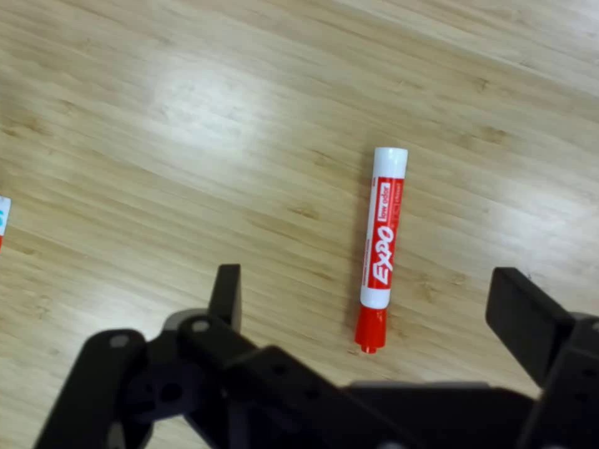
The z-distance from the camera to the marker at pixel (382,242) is 26.4 cm.
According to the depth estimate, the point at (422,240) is 28.2 cm from the camera.
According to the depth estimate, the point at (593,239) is 28.1 cm from the camera.
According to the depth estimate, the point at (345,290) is 28.5 cm from the camera.
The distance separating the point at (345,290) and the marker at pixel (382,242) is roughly 4.1 cm.
